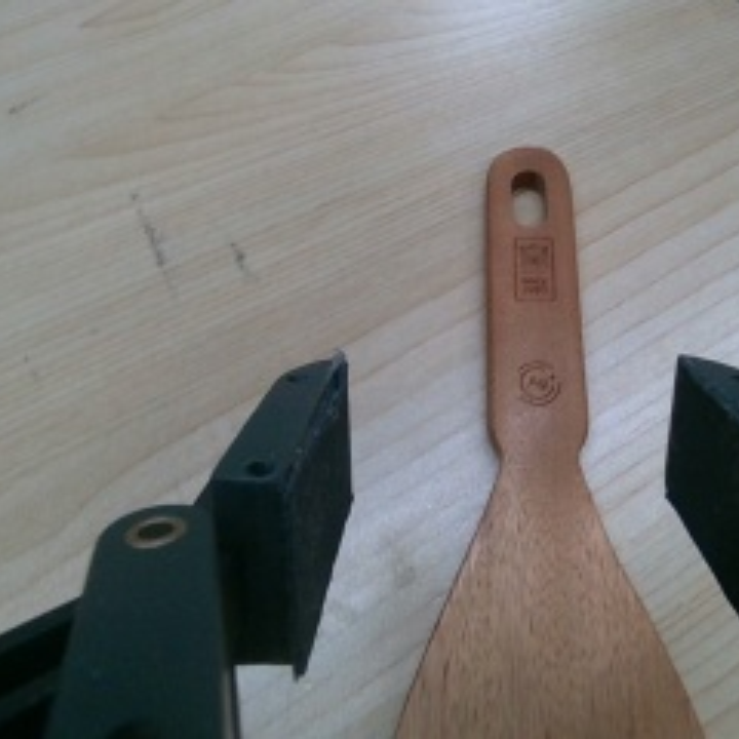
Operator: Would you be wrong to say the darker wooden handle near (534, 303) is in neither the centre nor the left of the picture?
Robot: no
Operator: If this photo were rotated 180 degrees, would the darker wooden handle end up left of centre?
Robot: yes
